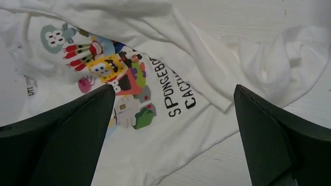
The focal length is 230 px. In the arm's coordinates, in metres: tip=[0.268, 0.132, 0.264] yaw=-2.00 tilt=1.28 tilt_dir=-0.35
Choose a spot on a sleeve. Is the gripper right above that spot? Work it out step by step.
Sleeve: at (280, 67)
Going straight down, the gripper lands at: (220, 128)
Offset right in the image ≈ 0.100 m
Offset up in the image ≈ 0.078 m
Image right, in the arm's axes = (cos(yaw), sin(yaw)) = (cos(-2.00), sin(-2.00)) = (-0.416, -0.909)
Image up, in the arm's axes = (-sin(yaw), cos(yaw)) = (0.909, -0.416)
Move = offset right × image right + offset up × image up = 0.100 × (-0.416, -0.909) + 0.078 × (0.909, -0.416) = (0.029, -0.123) m
New position = tip + move = (0.268, 0.132) + (0.029, -0.123) = (0.297, 0.009) m
Length of the move = √(0.029² + (-0.123)²) = 0.126 m
Lined up (within 0.02 m)? 0.126 ≥ 0.02, so no
